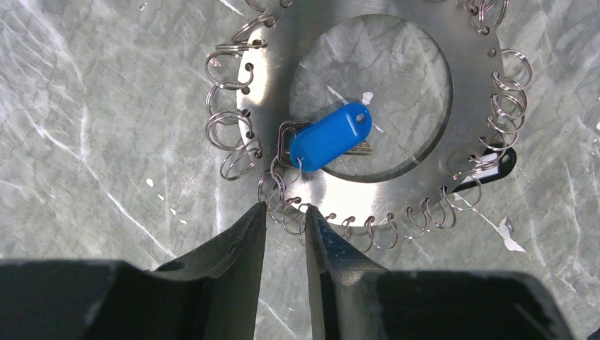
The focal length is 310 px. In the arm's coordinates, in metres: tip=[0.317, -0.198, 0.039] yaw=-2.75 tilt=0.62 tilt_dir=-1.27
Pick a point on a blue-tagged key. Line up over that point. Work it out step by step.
Blue-tagged key: pixel (336, 134)
Where the gripper would land: (285, 189)
Error right in the image ≈ 0.027 m
Error up in the image ≈ 0.033 m
Image right, in the arm's axes = (cos(yaw), sin(yaw)) = (cos(-2.75), sin(-2.75)) = (-0.924, -0.382)
Image up, in the arm's axes = (-sin(yaw), cos(yaw)) = (0.382, -0.924)
Move = error right × image right + error up × image up = 0.027 × (-0.924, -0.382) + 0.033 × (0.382, -0.924) = (-0.012, -0.041) m
Target = tip + move = (0.317, -0.198) + (-0.012, -0.041) = (0.305, -0.239) m
Length of the move = √((-0.012)² + (-0.041)²) = 0.043 m
Lined up before the move (within 0.02 m)? 0.043 ≥ 0.02, so no
